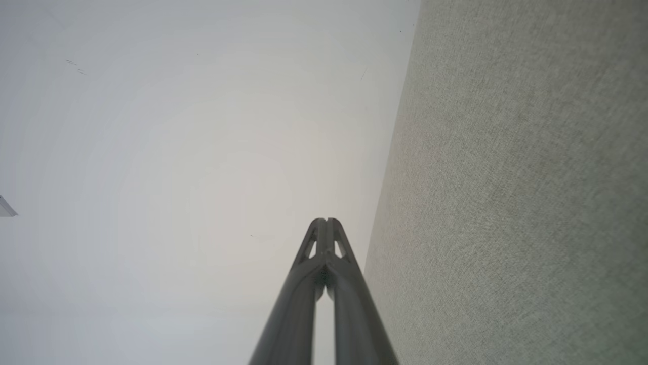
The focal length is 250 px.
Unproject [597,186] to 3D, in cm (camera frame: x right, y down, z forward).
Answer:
(11.6, 0.3, 9.8)

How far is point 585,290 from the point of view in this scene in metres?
0.103

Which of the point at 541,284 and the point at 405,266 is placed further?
the point at 405,266

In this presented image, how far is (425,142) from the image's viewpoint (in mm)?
252

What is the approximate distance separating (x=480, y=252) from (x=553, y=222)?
58 millimetres

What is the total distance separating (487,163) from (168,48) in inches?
22.38

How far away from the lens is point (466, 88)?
18.4 centimetres

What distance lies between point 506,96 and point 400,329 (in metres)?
0.292

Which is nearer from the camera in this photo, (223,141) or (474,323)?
(474,323)

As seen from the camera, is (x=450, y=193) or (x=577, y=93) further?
(x=450, y=193)

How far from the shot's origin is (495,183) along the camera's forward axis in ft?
0.507

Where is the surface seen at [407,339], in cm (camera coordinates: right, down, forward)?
(10.1, 18.9, 28.9)

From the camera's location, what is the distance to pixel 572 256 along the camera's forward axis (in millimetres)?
108

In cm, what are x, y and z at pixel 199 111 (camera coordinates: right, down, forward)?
(-27.1, -15.1, 54.1)

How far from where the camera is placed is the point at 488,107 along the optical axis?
0.160 m

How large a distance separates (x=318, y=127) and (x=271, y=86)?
0.456 ft

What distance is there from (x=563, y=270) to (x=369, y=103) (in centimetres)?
51.7

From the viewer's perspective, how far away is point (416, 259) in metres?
0.267

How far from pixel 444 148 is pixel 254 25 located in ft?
1.483

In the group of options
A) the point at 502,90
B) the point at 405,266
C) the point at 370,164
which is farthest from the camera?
the point at 370,164

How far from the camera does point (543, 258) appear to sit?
122mm

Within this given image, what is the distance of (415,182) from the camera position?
0.272m

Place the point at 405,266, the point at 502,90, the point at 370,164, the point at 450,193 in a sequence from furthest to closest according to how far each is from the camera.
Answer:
the point at 370,164, the point at 405,266, the point at 450,193, the point at 502,90
